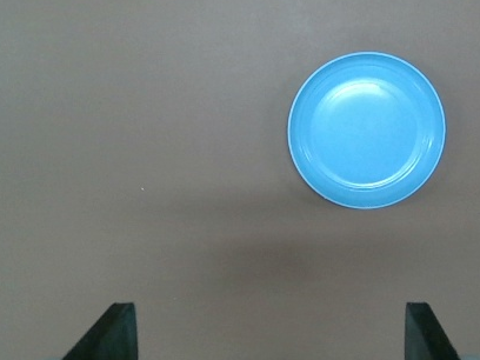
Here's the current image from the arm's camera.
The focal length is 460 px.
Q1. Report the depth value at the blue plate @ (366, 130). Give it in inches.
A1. 23.1 inches

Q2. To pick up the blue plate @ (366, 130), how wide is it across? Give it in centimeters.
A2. 19.6 centimeters

